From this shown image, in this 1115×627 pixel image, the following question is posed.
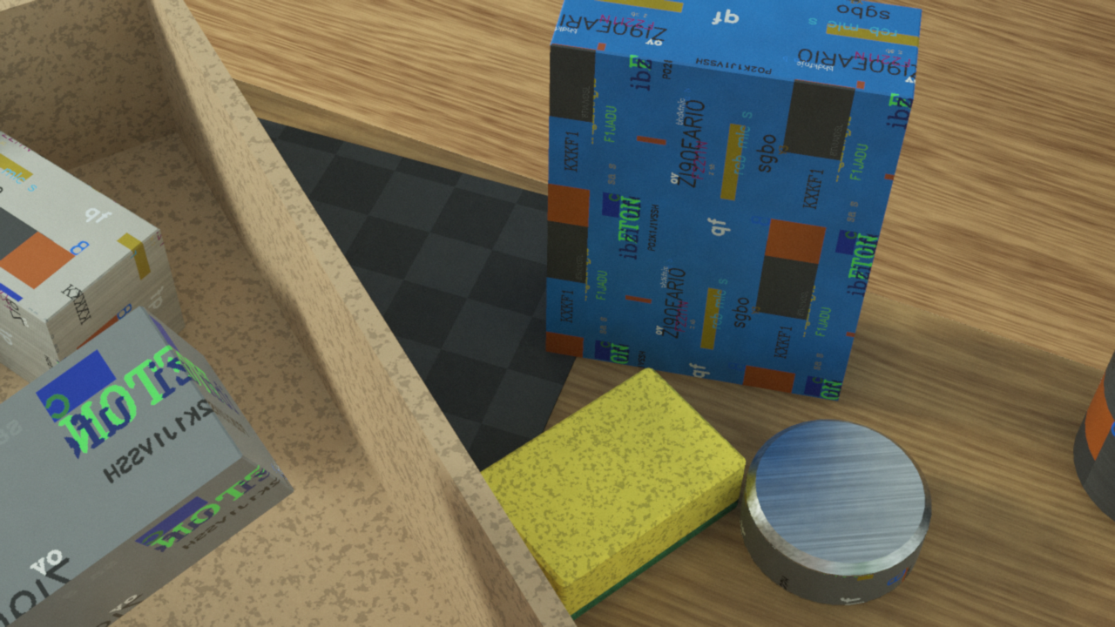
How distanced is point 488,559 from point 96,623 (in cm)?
15.0

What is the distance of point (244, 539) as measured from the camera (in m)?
0.748

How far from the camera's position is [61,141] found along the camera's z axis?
2.893 ft

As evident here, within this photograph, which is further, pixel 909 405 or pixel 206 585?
pixel 909 405

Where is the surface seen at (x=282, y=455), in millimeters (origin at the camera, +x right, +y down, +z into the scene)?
(-133, 69, 778)

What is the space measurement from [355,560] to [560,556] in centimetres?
10.2

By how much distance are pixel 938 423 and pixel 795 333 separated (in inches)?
3.64

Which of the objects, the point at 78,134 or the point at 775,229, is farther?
the point at 78,134

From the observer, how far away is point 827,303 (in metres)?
0.752

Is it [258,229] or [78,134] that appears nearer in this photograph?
[258,229]

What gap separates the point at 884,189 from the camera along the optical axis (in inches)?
27.14

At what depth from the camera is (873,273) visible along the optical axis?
1.781m

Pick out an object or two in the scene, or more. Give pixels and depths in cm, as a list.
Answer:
- can [834,512]: 72.7 cm
- sponge [616,488]: 72.7 cm

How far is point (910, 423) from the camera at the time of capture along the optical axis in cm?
80.2

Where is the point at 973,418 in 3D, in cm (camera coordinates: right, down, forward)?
(20.8, 5.2, 80.4)

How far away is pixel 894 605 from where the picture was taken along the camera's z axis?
28.99 inches

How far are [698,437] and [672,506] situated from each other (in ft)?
0.132

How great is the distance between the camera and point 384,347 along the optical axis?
2.206ft
